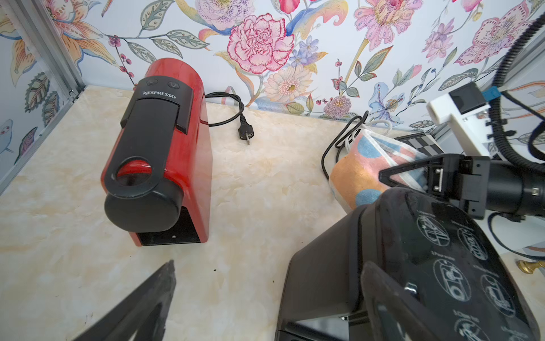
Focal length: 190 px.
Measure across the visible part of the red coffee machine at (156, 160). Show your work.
True size ≈ 25.3 cm
Edges: (156, 60), (156, 244)
Size in the image = 244 - 60 = 184 px
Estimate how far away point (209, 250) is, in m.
0.315
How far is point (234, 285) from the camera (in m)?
0.296
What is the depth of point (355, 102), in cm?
62.6
